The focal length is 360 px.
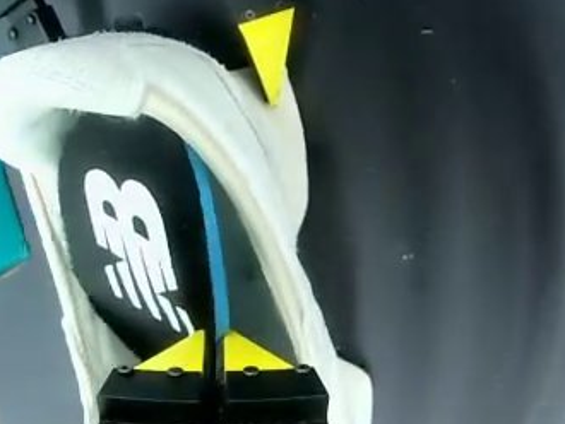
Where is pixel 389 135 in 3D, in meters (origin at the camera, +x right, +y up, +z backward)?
(0.049, 0.033, -0.155)

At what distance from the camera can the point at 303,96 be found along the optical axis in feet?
0.513

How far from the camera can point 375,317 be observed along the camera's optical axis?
181mm

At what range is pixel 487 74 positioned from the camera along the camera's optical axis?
0.452ft

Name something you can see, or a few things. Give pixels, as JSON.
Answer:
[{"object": "black insole", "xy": [122, 240]}]

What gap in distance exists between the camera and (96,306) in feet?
0.386

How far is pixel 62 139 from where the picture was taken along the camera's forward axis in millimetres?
98

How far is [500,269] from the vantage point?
16.1 cm

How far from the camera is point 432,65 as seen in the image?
142 millimetres

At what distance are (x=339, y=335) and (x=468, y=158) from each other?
0.111 m

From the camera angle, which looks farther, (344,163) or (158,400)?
(344,163)

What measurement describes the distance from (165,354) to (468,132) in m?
0.150

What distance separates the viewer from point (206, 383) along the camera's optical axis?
0.084 metres

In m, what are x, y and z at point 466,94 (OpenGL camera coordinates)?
(0.085, 0.050, -0.143)

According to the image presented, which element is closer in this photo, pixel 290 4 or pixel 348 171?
pixel 290 4

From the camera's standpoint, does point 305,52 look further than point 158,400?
Yes

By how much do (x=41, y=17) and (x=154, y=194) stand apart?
105 millimetres

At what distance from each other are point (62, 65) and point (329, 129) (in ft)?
0.389
